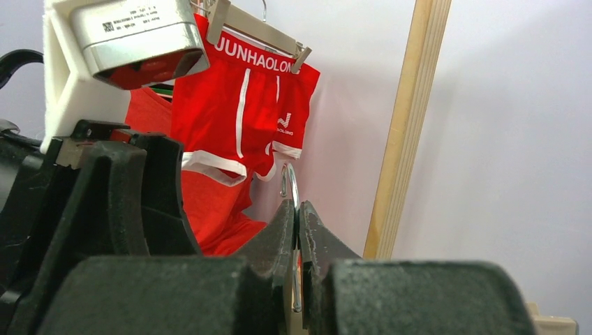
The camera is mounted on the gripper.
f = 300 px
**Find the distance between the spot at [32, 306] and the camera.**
I'd say 9.1cm.

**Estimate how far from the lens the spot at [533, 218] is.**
I'd say 46.7cm.

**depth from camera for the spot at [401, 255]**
Maybe 60.4cm.

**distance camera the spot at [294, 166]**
It's about 72.5cm away.

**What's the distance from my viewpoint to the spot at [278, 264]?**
Maybe 7.3cm.

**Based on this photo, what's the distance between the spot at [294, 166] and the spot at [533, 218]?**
They're about 46.3cm apart.

